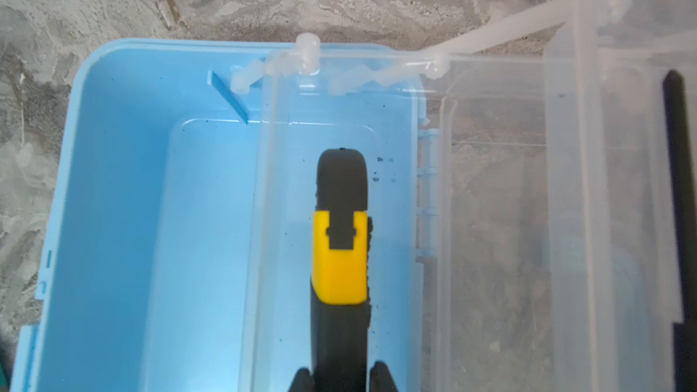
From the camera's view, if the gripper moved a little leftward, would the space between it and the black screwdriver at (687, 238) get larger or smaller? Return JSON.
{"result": "larger"}

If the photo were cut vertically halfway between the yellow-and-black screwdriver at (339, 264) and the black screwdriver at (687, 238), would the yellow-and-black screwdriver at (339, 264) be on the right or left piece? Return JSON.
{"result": "left"}

